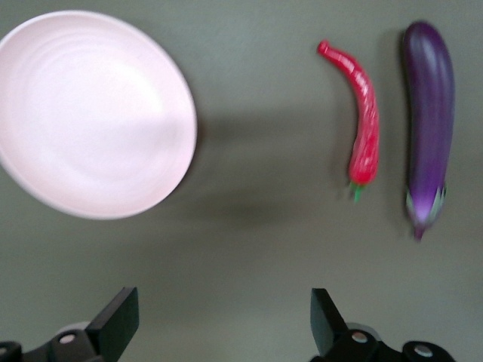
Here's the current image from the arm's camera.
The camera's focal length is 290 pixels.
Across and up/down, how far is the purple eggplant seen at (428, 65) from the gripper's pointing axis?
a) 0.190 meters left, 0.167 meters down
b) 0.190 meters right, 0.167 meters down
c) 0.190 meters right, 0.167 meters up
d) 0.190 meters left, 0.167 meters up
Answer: c)
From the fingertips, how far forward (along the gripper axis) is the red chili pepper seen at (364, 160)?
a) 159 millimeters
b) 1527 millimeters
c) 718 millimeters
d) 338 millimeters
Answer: a)
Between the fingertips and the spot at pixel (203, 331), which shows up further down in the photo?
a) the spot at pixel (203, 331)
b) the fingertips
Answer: a)
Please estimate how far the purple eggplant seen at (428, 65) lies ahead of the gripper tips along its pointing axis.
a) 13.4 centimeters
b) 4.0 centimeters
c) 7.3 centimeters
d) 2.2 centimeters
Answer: a)
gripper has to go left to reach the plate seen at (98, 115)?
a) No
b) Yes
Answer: b)
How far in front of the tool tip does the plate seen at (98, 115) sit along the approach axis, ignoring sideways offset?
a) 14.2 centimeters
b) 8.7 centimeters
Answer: a)
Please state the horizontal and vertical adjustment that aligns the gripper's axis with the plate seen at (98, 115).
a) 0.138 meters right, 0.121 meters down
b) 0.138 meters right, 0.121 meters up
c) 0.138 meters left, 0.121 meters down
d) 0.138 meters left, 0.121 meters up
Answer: d)
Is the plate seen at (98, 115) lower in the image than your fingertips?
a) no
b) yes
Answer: a)
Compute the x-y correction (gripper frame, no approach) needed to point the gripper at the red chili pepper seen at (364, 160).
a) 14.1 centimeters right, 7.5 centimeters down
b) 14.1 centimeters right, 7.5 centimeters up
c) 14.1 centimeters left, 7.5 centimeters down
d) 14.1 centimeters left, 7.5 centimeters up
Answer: b)
